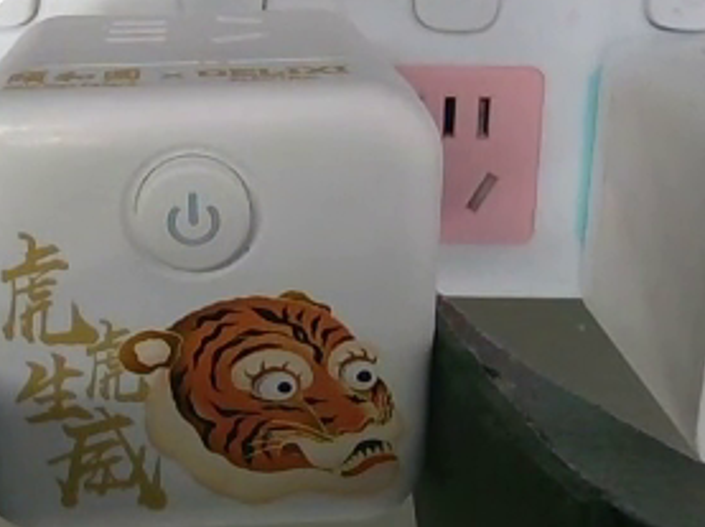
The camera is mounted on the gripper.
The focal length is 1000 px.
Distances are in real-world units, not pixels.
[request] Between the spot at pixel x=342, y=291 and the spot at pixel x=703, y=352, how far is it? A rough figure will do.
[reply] 2 in.
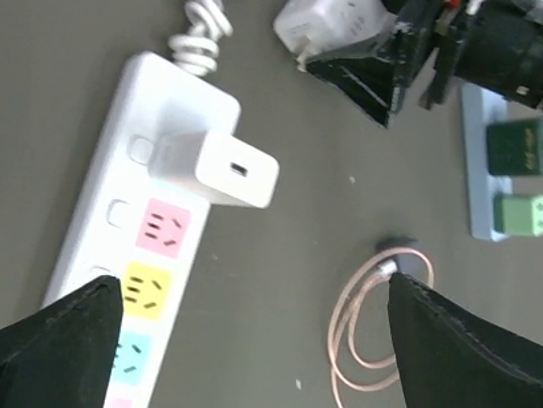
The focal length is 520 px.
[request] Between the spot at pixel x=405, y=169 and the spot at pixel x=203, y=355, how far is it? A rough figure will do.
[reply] 11 in.
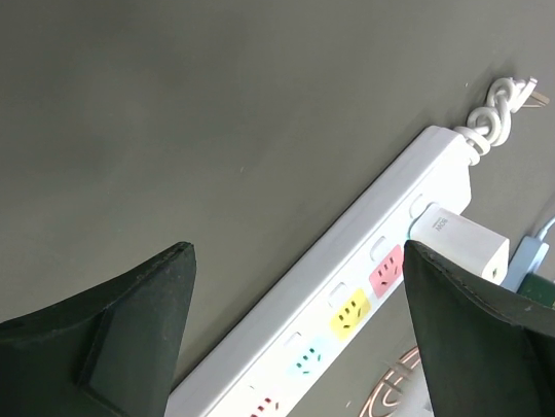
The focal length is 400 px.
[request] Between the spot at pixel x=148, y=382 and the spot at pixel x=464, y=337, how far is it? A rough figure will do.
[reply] 3 in.
